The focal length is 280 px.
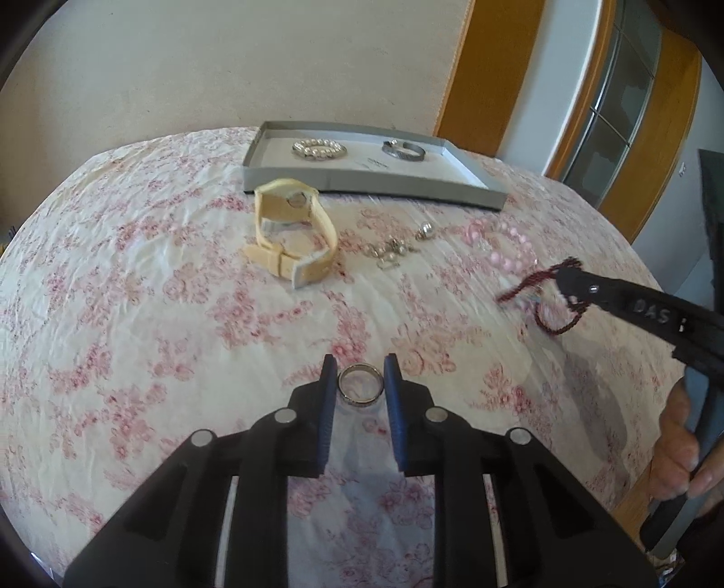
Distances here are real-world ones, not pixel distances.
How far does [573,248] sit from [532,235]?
9.0 centimetres

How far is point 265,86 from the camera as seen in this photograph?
356mm

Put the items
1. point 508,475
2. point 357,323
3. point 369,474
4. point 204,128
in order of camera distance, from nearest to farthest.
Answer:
1. point 508,475
2. point 369,474
3. point 357,323
4. point 204,128

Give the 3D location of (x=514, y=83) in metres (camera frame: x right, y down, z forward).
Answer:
(0.315, -0.436, 0.380)

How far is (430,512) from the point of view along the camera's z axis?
0.313ft

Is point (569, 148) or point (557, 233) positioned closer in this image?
point (557, 233)

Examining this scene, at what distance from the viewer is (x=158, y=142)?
32.4cm

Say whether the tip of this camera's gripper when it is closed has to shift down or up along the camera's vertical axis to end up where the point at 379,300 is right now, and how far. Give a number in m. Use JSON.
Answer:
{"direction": "up", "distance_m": 0.032}

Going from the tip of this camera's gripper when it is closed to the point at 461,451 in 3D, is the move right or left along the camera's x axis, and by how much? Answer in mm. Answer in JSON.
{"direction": "right", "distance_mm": 25}

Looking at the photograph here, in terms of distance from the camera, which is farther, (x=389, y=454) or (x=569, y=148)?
(x=569, y=148)

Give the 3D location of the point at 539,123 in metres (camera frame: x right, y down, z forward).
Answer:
(0.427, -0.411, 0.467)

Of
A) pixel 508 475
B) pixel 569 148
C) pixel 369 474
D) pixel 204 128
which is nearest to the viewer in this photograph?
pixel 508 475

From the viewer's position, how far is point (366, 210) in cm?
24.4

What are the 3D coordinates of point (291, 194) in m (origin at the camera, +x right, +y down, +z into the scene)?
(-0.050, -0.072, 0.186)

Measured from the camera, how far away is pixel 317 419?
7.5cm

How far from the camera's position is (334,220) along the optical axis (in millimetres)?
225

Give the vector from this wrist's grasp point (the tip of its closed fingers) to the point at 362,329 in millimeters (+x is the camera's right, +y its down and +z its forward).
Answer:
(1, -15, 28)

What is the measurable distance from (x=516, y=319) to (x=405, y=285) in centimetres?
9.0

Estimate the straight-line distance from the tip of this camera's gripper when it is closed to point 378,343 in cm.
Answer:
2.6

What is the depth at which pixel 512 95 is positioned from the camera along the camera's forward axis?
1.326 ft

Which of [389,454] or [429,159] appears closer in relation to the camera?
[389,454]

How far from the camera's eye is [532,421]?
13.2cm

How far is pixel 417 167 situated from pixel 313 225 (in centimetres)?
21.2

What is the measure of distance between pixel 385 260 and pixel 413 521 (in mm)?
168

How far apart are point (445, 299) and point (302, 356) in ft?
0.342

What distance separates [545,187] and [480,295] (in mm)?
486

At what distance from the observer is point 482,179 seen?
0.333 metres
